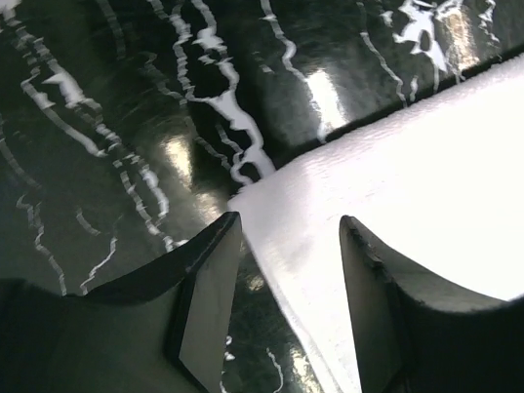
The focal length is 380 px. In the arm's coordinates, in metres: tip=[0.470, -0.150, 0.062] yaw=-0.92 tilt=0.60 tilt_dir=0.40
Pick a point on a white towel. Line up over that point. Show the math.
White towel: at (479, 180)
Where the gripper would land: (276, 189)
Gap right in the image ≈ 0.110 m
Gap up in the image ≈ 0.003 m
Image right, in the arm's axes = (cos(yaw), sin(yaw)) = (cos(-0.92), sin(-0.92)) = (0.606, -0.796)
Image up, in the arm's axes = (-sin(yaw), cos(yaw)) = (0.796, 0.606)
Move = gap right * image right + gap up * image up = 0.110 * (0.606, -0.796) + 0.003 * (0.796, 0.606) = (0.069, -0.086) m
Target = tip + move = (0.470, -0.150) + (0.069, -0.086) = (0.539, -0.236) m
Distance to move = sqrt(0.069^2 + (-0.086)^2) = 0.110 m
Lined up before the move (within 0.02 m)? 0.110 >= 0.02, so no
